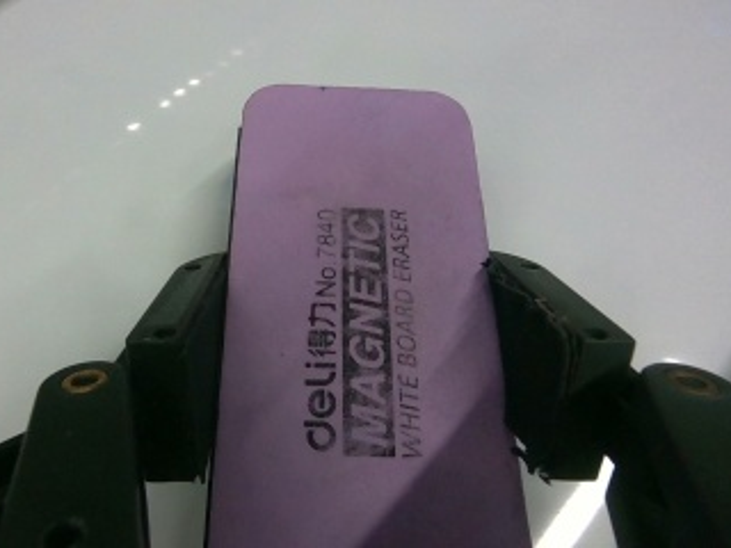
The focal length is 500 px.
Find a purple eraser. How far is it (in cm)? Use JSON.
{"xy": [364, 460], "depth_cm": 7.4}
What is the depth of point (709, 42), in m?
0.155
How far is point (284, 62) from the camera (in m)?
0.155
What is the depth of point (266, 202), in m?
0.090
